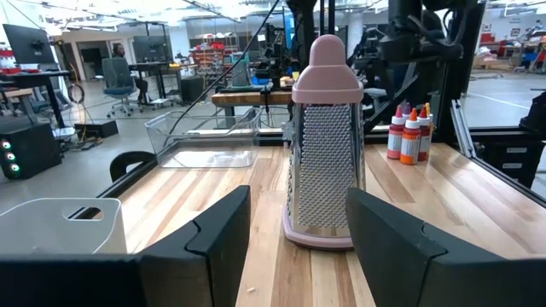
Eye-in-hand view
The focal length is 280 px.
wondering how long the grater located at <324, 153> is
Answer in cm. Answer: Around 25.4 cm, longest side.
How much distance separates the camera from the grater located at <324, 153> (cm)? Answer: 32.3 cm, roughly.
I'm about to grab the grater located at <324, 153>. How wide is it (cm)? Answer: Maybe 8.4 cm.
